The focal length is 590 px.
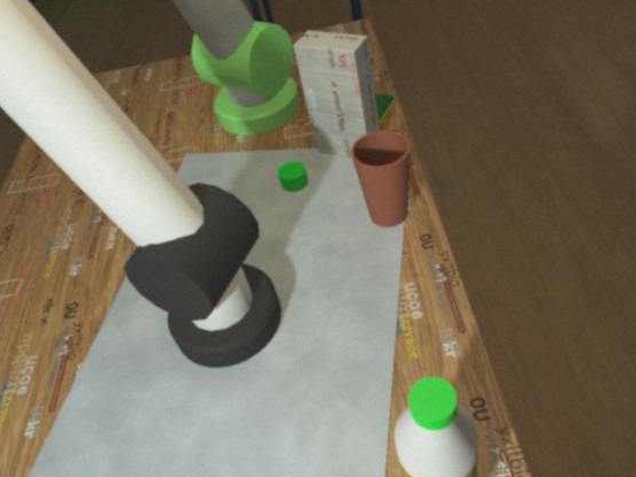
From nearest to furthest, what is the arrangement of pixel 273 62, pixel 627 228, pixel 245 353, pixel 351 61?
pixel 245 353 < pixel 351 61 < pixel 273 62 < pixel 627 228

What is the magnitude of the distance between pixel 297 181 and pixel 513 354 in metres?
0.855

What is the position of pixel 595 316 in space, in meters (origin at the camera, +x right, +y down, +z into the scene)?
(0.673, 0.189, 1.404)

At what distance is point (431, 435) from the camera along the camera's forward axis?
0.373 meters

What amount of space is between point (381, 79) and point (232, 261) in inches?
20.17

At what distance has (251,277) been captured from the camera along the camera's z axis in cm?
64.2

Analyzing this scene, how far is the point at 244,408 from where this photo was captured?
22.62 inches

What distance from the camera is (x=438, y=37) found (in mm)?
2444

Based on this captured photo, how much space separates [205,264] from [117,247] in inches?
11.79

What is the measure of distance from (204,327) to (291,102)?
1.366ft

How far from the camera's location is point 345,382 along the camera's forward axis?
1.881 ft

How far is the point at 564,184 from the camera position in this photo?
172.5 centimetres

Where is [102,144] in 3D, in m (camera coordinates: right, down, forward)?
(-0.171, -0.075, 0.470)

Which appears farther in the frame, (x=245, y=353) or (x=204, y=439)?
(x=245, y=353)

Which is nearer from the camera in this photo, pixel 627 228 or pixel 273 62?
pixel 273 62

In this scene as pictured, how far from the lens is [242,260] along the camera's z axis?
56.7 cm

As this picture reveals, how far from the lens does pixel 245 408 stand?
1.884ft
